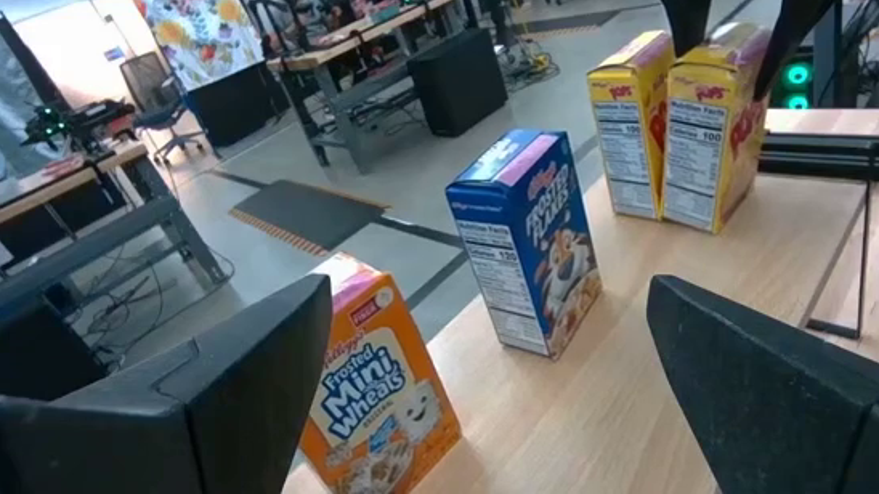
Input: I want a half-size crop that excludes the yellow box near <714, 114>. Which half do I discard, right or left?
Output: Right.
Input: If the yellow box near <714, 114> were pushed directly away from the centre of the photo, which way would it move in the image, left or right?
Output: Right.
